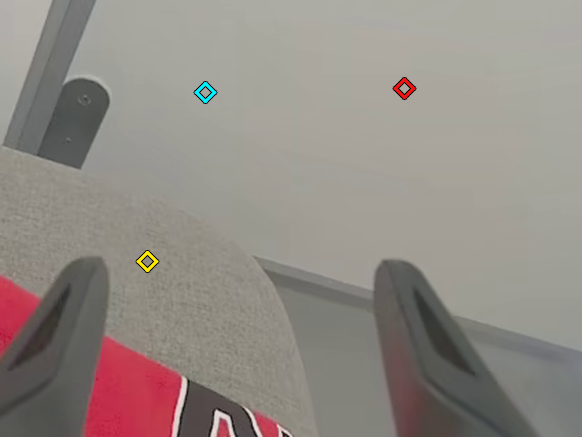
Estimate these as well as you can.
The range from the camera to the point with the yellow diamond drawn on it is 36.9 cm.
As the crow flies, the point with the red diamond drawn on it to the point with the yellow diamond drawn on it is 40.5 cm.
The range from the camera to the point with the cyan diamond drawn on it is 65.1 cm.
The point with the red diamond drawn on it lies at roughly 69.0 cm from the camera.
